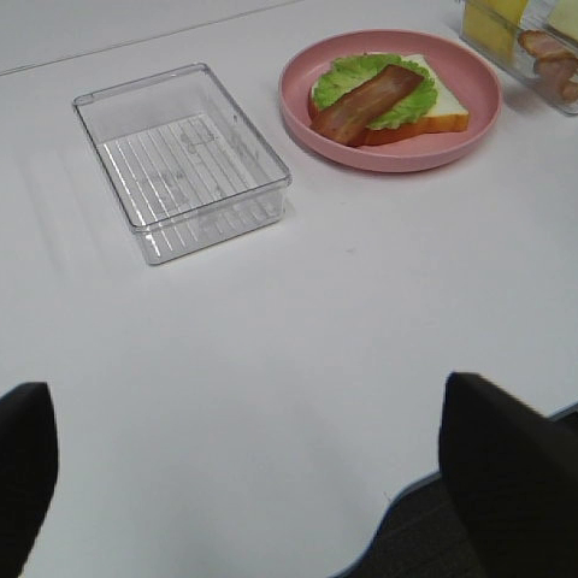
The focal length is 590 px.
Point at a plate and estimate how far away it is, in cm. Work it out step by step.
Pixel: (465, 72)
Edge pixels: (281, 101), (501, 101)
Apparent size = 501 - 281 = 220 px
Actual size: about 20.2 cm
Distance from the camera = focal length * actual size / apparent size = 590 * 20.2 / 220 = 54.2 cm
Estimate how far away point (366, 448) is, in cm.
36.5
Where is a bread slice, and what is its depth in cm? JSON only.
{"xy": [446, 117], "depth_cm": 54.8}
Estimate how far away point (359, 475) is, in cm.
35.4
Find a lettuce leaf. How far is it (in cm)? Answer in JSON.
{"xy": [349, 71], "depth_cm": 59.0}
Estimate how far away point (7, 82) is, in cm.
65.0
